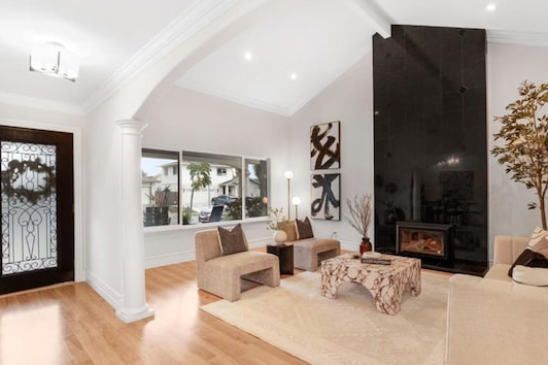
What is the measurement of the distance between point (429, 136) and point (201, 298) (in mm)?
4377

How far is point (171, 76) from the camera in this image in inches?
107

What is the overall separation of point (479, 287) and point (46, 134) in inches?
202

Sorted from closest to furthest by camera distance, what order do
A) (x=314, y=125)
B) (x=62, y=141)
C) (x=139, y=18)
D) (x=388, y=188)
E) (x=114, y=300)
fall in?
(x=139, y=18) < (x=114, y=300) < (x=62, y=141) < (x=388, y=188) < (x=314, y=125)

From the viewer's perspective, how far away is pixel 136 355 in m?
2.39

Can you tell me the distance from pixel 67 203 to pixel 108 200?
3.96ft

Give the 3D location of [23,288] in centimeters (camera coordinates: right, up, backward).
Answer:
(-331, -140, -396)

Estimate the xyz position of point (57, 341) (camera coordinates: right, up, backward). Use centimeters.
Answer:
(-191, -141, -262)

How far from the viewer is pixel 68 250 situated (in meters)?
4.30

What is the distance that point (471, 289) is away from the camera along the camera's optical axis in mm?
1773

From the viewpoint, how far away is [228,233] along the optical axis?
4.01 meters

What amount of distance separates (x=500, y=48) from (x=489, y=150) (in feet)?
5.21

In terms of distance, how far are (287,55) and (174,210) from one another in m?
3.44

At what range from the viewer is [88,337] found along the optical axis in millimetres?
2693

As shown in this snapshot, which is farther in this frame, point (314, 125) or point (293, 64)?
point (314, 125)

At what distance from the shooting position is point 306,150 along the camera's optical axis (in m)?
7.16

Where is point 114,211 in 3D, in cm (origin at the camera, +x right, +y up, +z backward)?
(-179, -34, -340)

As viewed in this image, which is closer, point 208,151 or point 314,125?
point 208,151

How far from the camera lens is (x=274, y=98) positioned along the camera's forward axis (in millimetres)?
6841

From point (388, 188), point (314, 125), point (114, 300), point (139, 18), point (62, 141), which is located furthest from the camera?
point (314, 125)

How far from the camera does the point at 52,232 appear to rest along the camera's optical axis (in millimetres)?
4198

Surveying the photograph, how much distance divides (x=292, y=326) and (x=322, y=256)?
2519 mm

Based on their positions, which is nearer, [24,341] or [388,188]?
[24,341]
